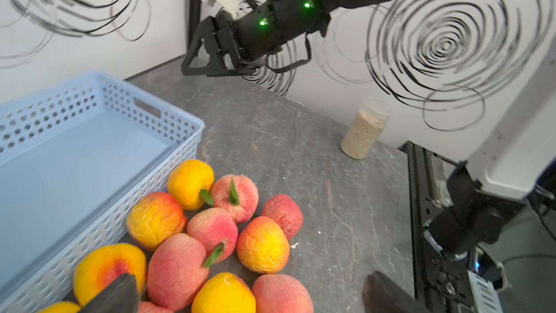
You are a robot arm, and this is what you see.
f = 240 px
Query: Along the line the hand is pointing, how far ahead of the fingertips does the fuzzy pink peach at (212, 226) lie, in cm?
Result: 16.7
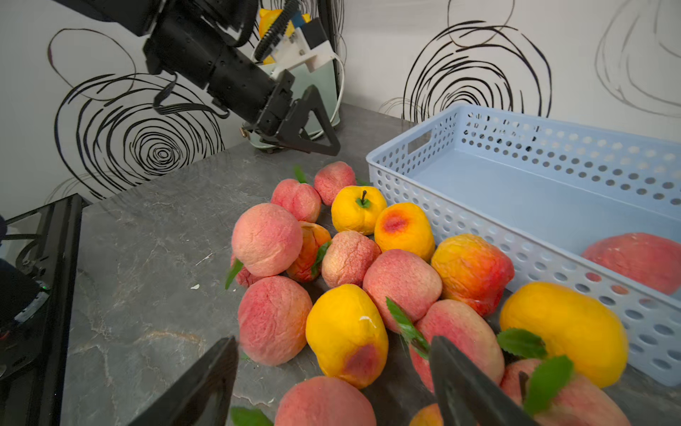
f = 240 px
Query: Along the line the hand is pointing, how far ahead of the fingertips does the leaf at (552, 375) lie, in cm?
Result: 2.0
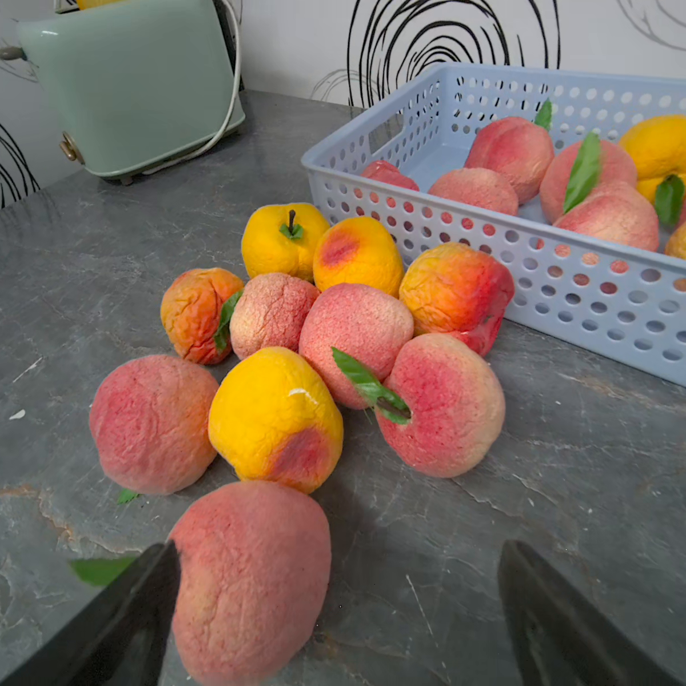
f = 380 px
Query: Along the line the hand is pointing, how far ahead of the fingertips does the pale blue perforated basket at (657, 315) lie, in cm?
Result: 13.8
